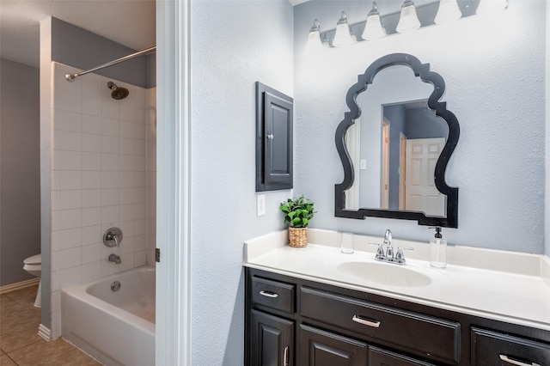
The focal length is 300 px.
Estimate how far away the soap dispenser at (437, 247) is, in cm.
149.9
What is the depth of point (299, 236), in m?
1.86
